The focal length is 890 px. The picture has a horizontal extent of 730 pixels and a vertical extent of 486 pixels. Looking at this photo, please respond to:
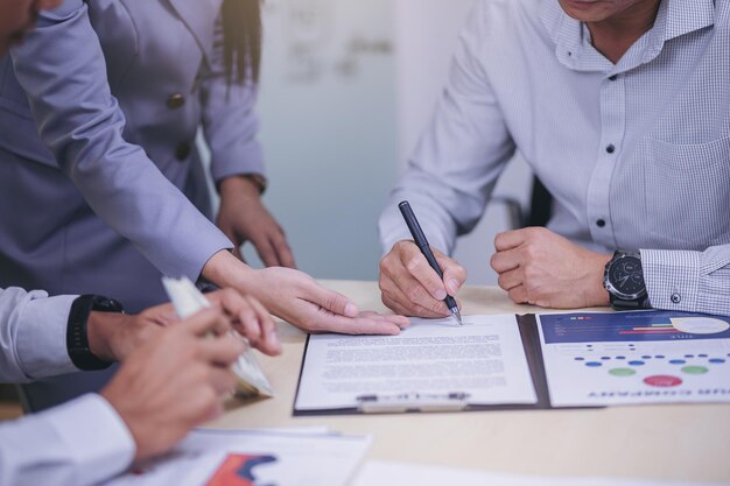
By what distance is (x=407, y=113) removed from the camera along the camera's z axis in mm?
3119

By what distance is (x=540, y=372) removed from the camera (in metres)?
1.05

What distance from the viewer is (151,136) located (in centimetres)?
159

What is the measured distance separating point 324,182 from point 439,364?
2055mm

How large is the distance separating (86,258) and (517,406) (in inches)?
35.6

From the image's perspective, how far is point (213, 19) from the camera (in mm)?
1600

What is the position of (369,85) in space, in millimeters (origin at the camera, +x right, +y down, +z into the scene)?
(14, -548, 3080)

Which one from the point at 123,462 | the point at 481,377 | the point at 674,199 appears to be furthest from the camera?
the point at 674,199

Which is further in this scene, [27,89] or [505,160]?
[505,160]

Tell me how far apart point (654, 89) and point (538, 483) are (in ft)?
2.92

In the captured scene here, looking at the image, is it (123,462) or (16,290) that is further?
(16,290)

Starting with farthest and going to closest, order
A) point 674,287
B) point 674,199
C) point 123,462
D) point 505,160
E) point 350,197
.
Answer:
1. point 350,197
2. point 505,160
3. point 674,199
4. point 674,287
5. point 123,462

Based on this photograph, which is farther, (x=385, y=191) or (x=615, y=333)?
(x=385, y=191)

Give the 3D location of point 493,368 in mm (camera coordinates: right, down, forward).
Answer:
(155, 151, 1064)

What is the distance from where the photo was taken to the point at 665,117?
4.92 feet

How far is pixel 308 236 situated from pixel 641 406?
224cm

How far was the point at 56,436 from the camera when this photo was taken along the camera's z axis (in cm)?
82

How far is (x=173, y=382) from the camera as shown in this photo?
0.87 m

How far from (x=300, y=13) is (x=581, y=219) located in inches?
66.4

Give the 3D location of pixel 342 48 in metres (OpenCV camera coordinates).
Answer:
(-0.08, -0.67, 3.05)

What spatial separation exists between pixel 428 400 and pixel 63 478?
388 millimetres

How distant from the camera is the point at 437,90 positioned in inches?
123

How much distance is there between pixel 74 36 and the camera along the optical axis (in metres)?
1.27
